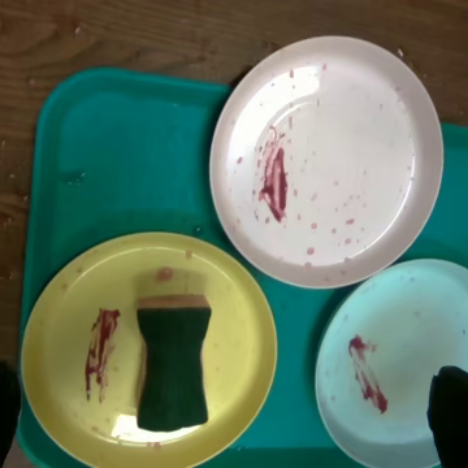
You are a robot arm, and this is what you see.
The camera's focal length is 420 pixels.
Should the white plate at <329, 108> go down or up in the frame in order to reach the yellow-green plate at <89, 424>? down
When the yellow-green plate at <89, 424> is moved to the white plate at <329, 108>, does it go right or left in the photo? right
Based on the photo, is the white plate at <329, 108> too wide to grip with fingers that open to 11 centimetres? True or false? true
